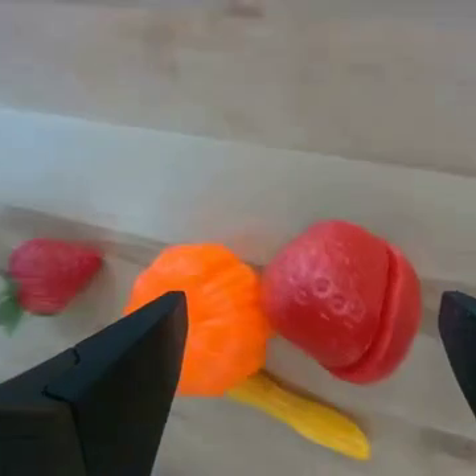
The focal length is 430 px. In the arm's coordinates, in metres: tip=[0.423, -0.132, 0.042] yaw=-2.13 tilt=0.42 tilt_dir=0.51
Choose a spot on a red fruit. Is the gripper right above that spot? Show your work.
Red fruit: pixel (340, 300)
Spot straight below the gripper: (335, 302)
Offset right in the image ≈ 0.001 m
Offset up in the image ≈ 0.001 m
Image right, in the arm's axes = (cos(yaw), sin(yaw)) = (cos(-2.13), sin(-2.13)) = (-0.531, -0.848)
Image up, in the arm's axes = (-sin(yaw), cos(yaw)) = (0.848, -0.531)
Move = offset right × image right + offset up × image up = 0.001 × (-0.531, -0.848) + 0.001 × (0.848, -0.531) = (0.000, -0.001) m
Goal = tip + move = (0.423, -0.132) + (0.000, -0.001) = (0.423, -0.133) m
Distance to move = √(0.000² + (-0.001)²) = 0.001 m
Lined up (within 0.02 m)? 0.001 < 0.02, so yes
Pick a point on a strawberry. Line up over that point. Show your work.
Strawberry: pixel (50, 273)
Spot straight below the gripper: (335, 302)
Offset right in the image ≈ -0.121 m
Offset up in the image ≈ -0.006 m, ignoring height (the point only appears above the landing spot because of the viewpoint)
Image right, in the arm's axes = (cos(yaw), sin(yaw)) = (cos(-2.13), sin(-2.13)) = (-0.531, -0.848)
Image up, in the arm's axes = (-sin(yaw), cos(yaw)) = (0.848, -0.531)
Move = offset right × image right + offset up × image up = -0.121 × (-0.531, -0.848) + (-0.006) × (0.848, -0.531) = (0.059, 0.106) m
Goal = tip + move = (0.423, -0.132) + (0.059, 0.106) = (0.482, -0.026) m
Distance to move = √(0.059² + 0.106²) = 0.121 m
Lined up already (within 0.02 m)? 0.121 ≥ 0.02, so no
